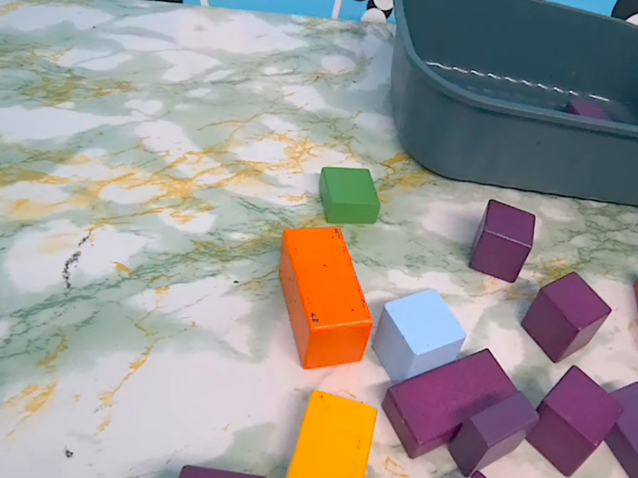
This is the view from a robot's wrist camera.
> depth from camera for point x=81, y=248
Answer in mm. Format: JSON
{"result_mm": 297}
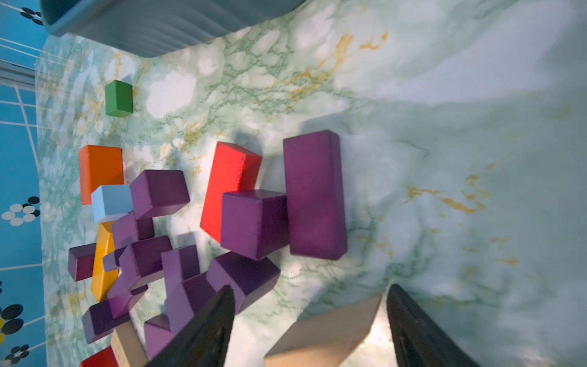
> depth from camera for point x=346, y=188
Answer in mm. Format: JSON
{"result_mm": 110}
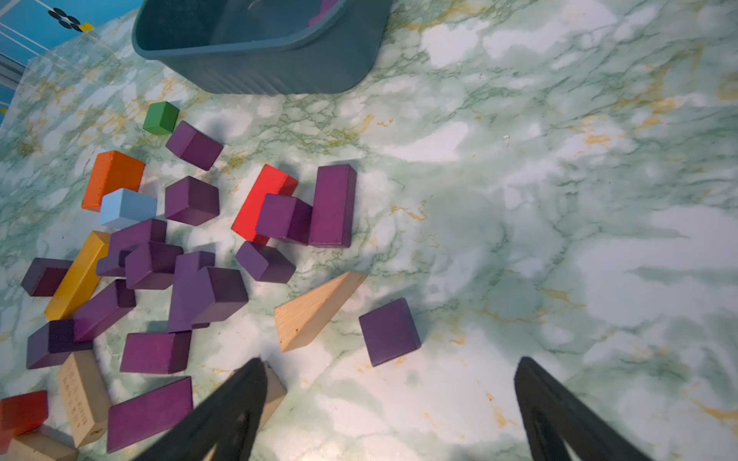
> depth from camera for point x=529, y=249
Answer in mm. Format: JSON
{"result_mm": 161}
